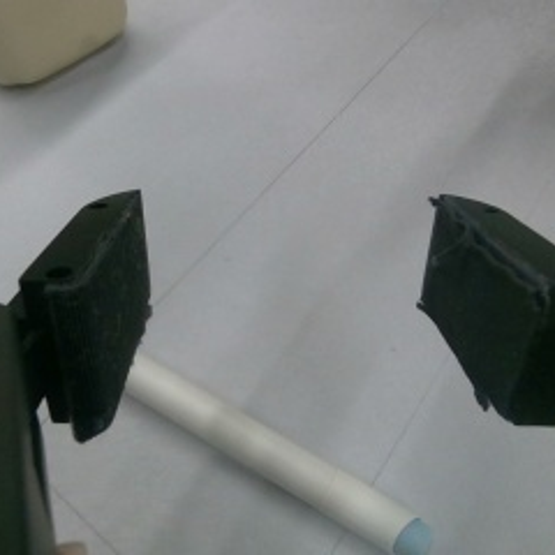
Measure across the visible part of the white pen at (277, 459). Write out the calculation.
Actual size ≈ 1.3 cm
Opposite edges: (265, 480), (289, 441)
Apparent size = √((289 - 265)² + (480 - 441)²) = 46 px
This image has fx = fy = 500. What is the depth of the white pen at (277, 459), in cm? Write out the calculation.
Distance from the camera = focal length · actual size / apparent size = 500 · 1.3 / 46 = 14.1 cm
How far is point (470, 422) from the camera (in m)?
0.154
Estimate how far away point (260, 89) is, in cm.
23.8
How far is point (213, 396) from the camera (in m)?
0.152
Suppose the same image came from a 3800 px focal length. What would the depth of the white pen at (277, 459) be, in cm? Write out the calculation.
Distance from the camera = focal length · actual size / apparent size = 3800 · 1.3 / 46 = 107.4 cm
